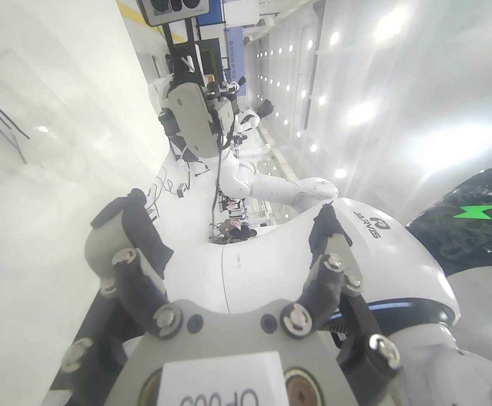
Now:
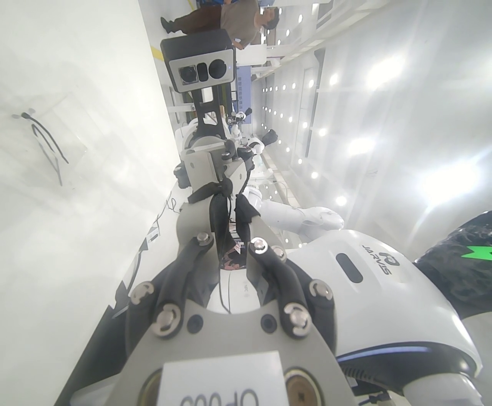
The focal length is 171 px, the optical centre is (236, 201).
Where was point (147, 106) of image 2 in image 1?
[120, 73]
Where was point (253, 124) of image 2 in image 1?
[248, 96]
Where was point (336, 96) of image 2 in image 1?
[337, 58]
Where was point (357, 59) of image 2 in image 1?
[361, 10]
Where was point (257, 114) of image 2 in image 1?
[252, 84]
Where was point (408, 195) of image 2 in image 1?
[408, 164]
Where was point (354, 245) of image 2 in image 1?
[345, 212]
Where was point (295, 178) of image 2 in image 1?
[293, 152]
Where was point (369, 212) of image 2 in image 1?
[368, 183]
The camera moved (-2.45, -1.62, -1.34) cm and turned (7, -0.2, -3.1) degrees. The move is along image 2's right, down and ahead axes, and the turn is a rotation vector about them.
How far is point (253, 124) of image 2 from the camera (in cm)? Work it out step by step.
Match in image 1: (248, 96)
Lens distortion: small
Corrected for the turn = (248, 96) rotated by (-7, 0.2, 3.1) degrees = (253, 124)
Parallax in x = 253 − 253 = 0 px, too small to triangulate
Depth by eye ≈ 659.7 cm
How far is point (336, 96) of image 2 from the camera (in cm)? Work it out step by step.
Match in image 1: (337, 58)
Lens distortion: small
Corrected for the turn = (337, 58) rotated by (-7, 0.2, 3.1) degrees = (336, 95)
Parallax in y = 95 − 96 = -1 px, too small to triangulate
Depth by eye ≈ 434.1 cm
